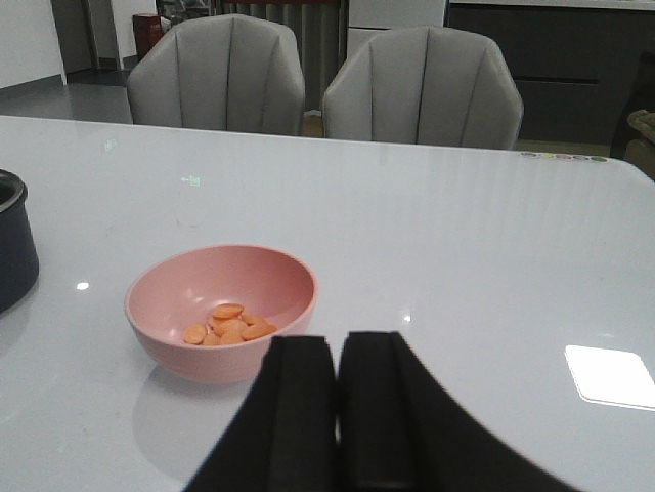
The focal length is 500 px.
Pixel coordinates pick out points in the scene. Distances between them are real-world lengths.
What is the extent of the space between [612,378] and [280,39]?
1.123 metres

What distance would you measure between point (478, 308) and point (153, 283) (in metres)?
0.275

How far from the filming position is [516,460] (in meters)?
0.072

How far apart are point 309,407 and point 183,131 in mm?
899

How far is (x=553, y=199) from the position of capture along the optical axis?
670 millimetres

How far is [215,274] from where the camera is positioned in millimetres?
415

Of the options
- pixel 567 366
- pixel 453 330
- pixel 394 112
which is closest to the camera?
pixel 567 366

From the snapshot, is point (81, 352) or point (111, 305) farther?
point (111, 305)

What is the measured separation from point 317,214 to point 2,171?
1.060 ft

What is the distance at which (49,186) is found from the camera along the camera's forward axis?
677mm

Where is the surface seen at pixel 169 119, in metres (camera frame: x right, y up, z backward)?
(-0.418, 0.299, -1.300)

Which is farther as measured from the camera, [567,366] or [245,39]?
[245,39]

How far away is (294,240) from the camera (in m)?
0.552

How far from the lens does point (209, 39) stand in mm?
1292

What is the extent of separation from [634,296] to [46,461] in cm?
48.7

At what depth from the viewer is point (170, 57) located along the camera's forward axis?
1273 mm

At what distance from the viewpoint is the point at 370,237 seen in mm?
563

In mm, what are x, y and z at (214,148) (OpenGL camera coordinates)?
(-195, 146, -837)

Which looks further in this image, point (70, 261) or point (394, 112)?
point (394, 112)

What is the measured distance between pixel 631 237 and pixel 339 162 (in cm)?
40.9

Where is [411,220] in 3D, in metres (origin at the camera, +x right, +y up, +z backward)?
(0.097, 0.018, -0.604)

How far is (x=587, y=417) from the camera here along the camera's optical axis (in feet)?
1.110

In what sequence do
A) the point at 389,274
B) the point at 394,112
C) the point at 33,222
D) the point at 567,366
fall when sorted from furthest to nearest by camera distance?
the point at 394,112, the point at 33,222, the point at 389,274, the point at 567,366
